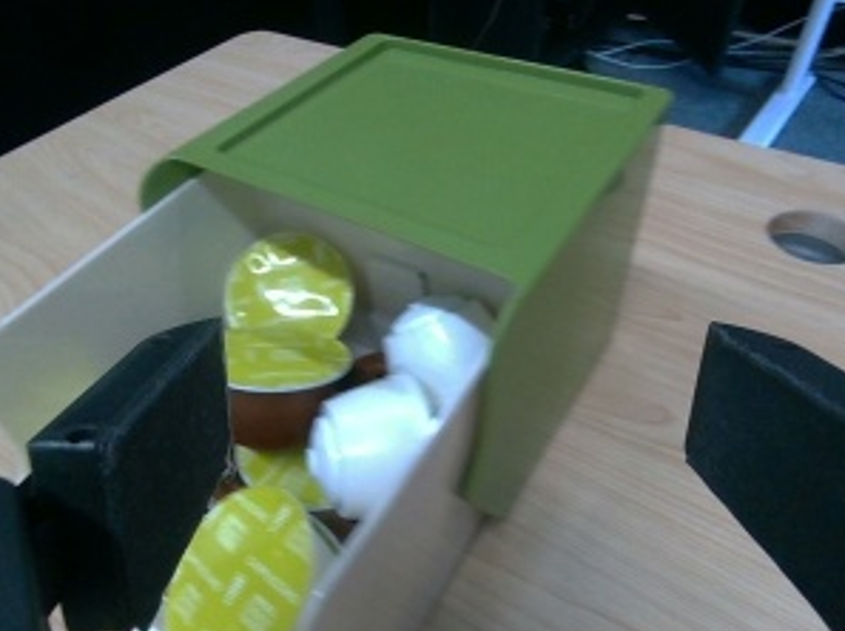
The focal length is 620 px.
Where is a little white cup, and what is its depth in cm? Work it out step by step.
Pixel: (374, 424)
Opposite edges: (321, 482), (420, 384)
Span in pixels = √((420 − 321)² + (482 − 384)²) = 139 px
True span ≈ 4.3 cm
Depth = focal length × true span / span in pixels = 620 × 4.3 / 139 = 19.2 cm
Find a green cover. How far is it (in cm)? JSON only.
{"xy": [459, 149], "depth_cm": 21.2}
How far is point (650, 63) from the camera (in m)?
1.790
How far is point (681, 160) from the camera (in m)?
0.416
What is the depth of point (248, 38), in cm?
62.8
